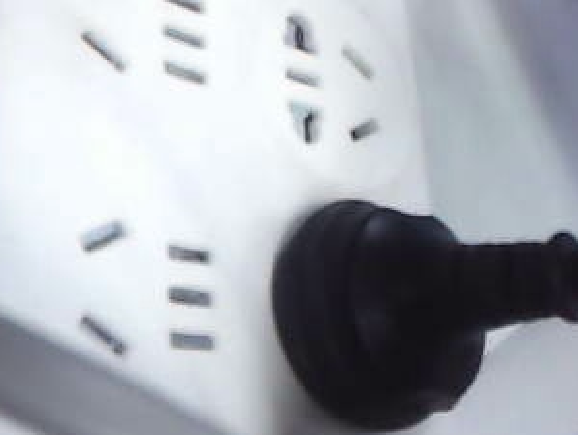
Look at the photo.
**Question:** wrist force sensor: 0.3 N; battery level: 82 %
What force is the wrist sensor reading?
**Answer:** The wrist force sensor reads 0.3 N.

**Question:** What's the distance to the black round plug at pixel (x=377, y=313) from the camera position in inches? Digits only.
**Answer:** 5.3

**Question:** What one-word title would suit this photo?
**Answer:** Electricity

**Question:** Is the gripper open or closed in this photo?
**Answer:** No gripper fingers can be clearly seen, so it's not possible to say.

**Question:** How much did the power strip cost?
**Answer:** Can't tell from a photo.

